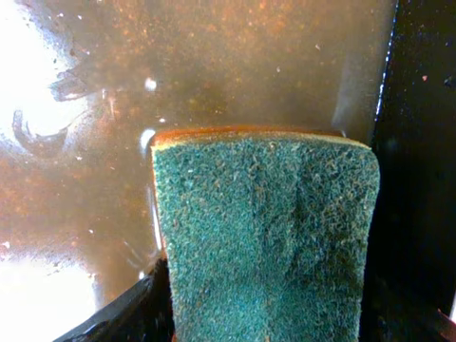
In the tool frame, the green sponge is offset from the fingertips by 0mm left, 25mm up and 10mm back.
